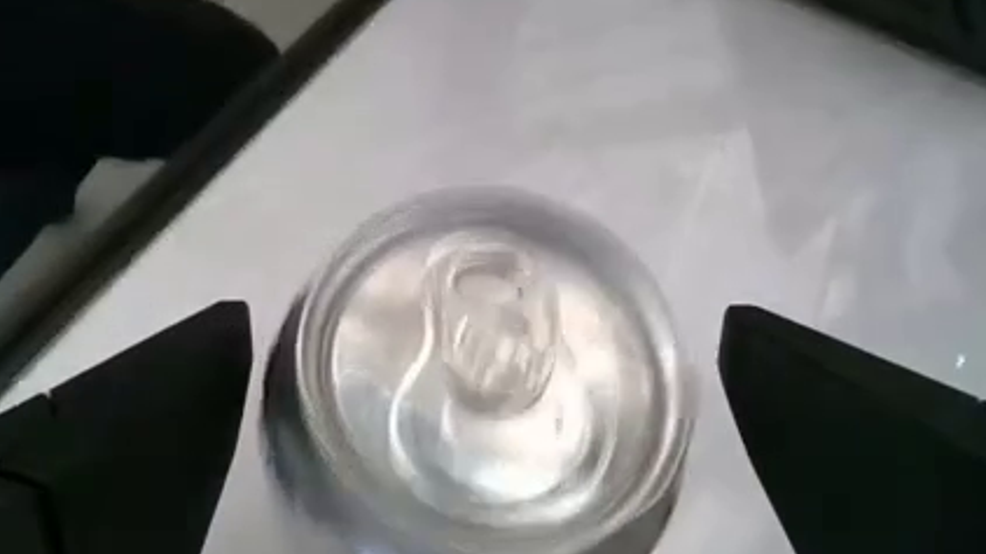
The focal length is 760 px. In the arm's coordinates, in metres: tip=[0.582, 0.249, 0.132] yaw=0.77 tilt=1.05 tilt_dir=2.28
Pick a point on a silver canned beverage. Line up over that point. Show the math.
Silver canned beverage: pixel (475, 410)
Spot straight below the gripper: (494, 336)
Gap right in the image ≈ -0.004 m
Gap up in the image ≈ -0.014 m
Image right, in the arm's axes = (cos(yaw), sin(yaw)) = (cos(0.77), sin(0.77)) = (0.718, 0.696)
Image up, in the arm's axes = (-sin(yaw), cos(yaw)) = (-0.696, 0.718)
Move = gap right × image right + gap up × image up = -0.004 × (0.718, 0.696) + (-0.014) × (-0.696, 0.718) = (0.007, -0.013) m
New position = tip + move = (0.582, 0.249) + (0.007, -0.013) = (0.589, 0.236) m
Length of the move = √(0.007² + (-0.013)²) = 0.015 m
Already lined up (within 0.02 m)? 0.015 < 0.02, so yes
